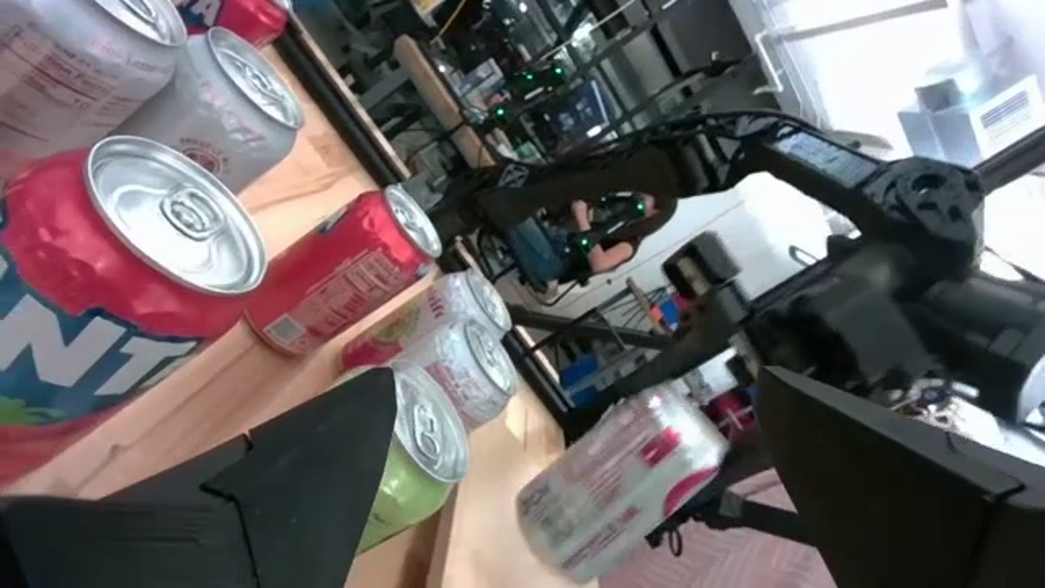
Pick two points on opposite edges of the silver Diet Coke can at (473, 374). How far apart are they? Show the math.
Actual span ≈ 6.1 cm
Opposite edges: (431, 333), (505, 405)
Span in the image = √((505 − 431)² + (405 − 333)²) = 103 px
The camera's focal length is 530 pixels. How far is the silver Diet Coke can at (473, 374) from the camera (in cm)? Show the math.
Distance from the camera = focal length × actual span / span in the image = 530 × 6.1 / 103 = 31.4 cm
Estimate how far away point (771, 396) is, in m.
0.101
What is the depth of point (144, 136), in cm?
23.2
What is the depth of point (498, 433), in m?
0.467
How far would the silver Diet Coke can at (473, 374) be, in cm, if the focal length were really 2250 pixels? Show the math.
Distance from the camera = focal length × actual span / span in the image = 2250 × 6.1 / 103 = 133.3 cm
